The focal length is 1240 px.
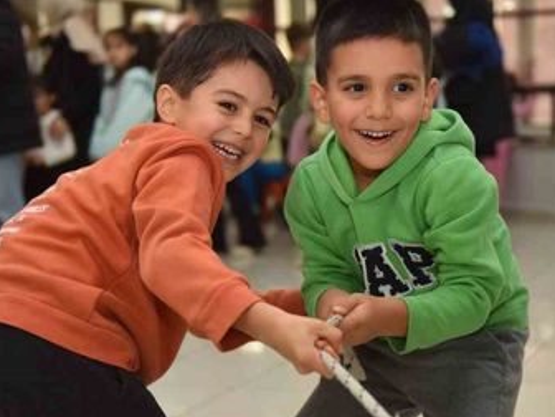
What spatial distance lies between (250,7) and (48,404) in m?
13.1

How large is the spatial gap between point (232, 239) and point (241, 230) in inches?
26.3

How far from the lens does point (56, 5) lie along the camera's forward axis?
609 cm

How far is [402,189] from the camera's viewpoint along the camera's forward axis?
6.13ft

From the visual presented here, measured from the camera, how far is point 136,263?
5.47 ft

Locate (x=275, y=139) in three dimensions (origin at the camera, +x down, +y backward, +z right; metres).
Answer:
(-0.40, -7.18, -0.01)

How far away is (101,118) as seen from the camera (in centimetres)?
634

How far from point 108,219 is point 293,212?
1.39 feet

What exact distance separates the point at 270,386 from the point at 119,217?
7.42 feet

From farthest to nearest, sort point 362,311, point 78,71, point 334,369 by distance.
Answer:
point 78,71 → point 362,311 → point 334,369

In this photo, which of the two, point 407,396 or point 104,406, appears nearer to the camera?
point 104,406

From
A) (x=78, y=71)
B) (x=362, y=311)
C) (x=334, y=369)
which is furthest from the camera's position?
(x=78, y=71)

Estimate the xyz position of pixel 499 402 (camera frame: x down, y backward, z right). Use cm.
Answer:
(30, -188, 34)

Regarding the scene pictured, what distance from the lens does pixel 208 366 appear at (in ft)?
13.7

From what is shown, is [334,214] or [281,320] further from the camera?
[334,214]

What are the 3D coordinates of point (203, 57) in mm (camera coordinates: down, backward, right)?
(-217, -1784, -106)

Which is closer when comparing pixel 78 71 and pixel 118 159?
pixel 118 159

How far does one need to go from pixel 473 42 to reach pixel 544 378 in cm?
309

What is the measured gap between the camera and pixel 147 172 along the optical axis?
1.65 meters

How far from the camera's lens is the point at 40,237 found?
1693 mm

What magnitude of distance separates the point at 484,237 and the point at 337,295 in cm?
24

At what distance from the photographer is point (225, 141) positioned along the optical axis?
176 cm

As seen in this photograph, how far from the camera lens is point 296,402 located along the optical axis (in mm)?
3633
